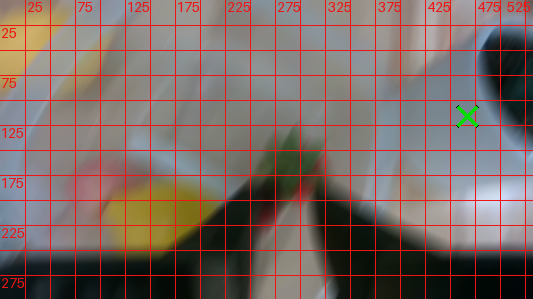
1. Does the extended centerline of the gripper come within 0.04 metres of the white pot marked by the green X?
No
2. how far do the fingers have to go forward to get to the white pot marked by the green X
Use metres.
0.048 metres more.
